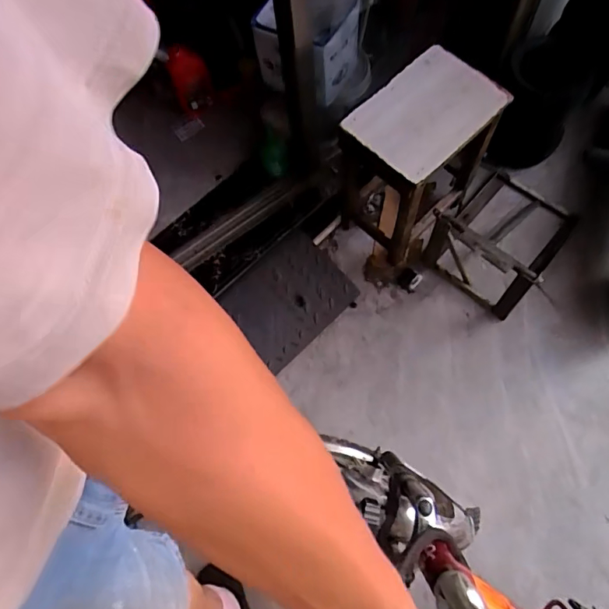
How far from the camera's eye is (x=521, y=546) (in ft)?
3.539

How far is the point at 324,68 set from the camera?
3.746 ft

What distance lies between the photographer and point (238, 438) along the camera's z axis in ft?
0.644

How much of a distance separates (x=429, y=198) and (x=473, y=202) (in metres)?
0.122

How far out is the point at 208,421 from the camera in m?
0.190

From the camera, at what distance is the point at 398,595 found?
0.272 metres

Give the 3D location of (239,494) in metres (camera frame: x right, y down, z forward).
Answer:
(-0.027, 0.080, 0.203)

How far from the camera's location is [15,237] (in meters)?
0.121

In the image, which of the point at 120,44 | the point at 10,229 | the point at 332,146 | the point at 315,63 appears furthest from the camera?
the point at 332,146

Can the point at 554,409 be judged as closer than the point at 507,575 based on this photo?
No

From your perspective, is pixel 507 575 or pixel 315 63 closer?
pixel 507 575

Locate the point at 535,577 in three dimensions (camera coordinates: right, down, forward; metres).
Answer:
(0.500, 0.591, 1.043)

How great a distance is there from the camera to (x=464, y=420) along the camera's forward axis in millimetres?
1214

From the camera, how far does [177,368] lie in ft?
0.587

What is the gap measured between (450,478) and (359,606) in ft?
3.303

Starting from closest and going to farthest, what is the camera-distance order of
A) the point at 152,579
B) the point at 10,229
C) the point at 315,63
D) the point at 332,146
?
the point at 10,229
the point at 152,579
the point at 315,63
the point at 332,146

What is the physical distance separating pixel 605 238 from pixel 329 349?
30.55 inches

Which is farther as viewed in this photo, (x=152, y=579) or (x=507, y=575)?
(x=507, y=575)

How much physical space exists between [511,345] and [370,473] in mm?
537

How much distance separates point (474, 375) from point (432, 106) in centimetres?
66.3

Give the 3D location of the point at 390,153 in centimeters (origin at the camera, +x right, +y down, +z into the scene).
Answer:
(18.0, -31.5, 100.7)

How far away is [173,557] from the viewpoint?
2.391ft

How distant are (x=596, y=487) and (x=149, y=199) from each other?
4.212 ft
